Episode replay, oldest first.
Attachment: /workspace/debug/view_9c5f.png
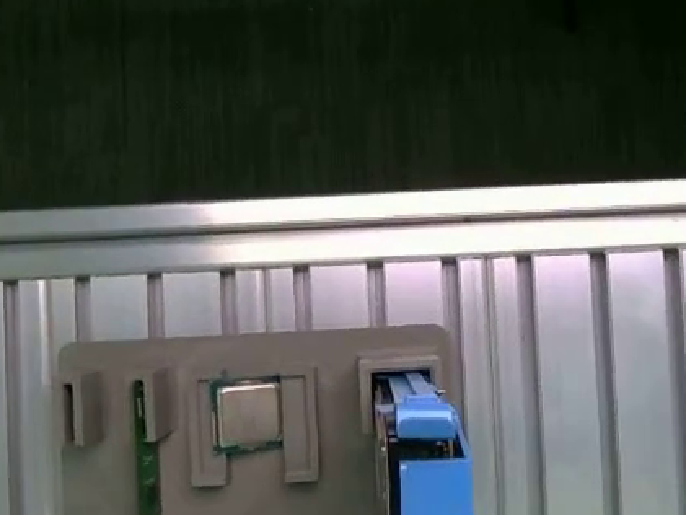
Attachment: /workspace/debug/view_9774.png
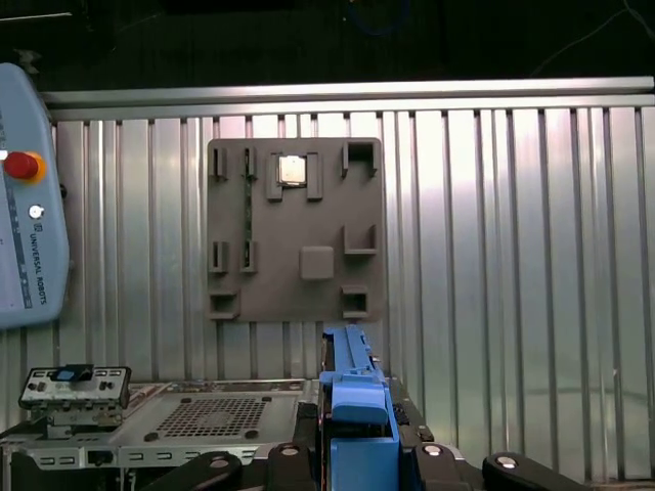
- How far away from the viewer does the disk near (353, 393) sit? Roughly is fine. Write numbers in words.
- Thirteen centimetres.
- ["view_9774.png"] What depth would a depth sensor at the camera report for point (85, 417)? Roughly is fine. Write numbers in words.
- Thirty-five centimetres.
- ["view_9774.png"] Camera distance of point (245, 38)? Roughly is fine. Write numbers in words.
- One hundred thirty-one centimetres.
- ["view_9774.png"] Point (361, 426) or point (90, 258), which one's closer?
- Point (361, 426).
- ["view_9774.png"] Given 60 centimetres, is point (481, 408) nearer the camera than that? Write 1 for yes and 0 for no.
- 1
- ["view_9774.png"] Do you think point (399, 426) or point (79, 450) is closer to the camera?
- Point (399, 426).
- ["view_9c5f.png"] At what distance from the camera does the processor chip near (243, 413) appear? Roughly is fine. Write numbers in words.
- Thirty-two centimetres.
